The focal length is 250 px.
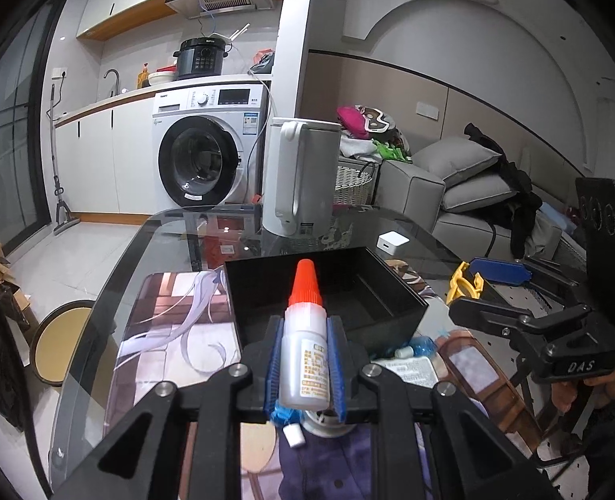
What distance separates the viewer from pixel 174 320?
0.251 metres

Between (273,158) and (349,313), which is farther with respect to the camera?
(273,158)

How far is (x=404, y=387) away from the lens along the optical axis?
0.218ft

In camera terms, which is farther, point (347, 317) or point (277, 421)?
point (347, 317)

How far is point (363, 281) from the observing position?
12.20 inches

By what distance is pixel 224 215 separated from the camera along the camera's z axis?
0.542 meters

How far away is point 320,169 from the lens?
16.65 inches

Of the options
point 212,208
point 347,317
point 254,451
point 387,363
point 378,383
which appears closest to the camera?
point 378,383

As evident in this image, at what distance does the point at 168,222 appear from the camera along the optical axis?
48.9 cm

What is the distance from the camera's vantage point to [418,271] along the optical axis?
1.351 feet

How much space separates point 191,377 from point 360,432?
163mm

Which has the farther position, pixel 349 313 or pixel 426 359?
pixel 349 313

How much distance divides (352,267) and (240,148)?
0.975 m

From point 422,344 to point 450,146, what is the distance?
1.303 meters

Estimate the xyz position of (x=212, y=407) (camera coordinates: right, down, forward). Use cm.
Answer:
(-2.8, 4.6, 5.7)

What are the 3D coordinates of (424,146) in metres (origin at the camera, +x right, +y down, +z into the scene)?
(0.859, -0.773, 1.549)

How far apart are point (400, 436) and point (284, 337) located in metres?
0.069

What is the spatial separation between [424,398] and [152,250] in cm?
45.1

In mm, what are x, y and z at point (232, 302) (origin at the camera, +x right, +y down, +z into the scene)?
(-61, 42, 190)

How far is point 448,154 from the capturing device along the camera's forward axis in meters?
1.078

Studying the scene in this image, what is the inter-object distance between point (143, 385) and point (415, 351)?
0.931 feet

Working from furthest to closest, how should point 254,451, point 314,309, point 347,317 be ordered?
point 347,317, point 254,451, point 314,309

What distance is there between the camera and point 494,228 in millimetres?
1077
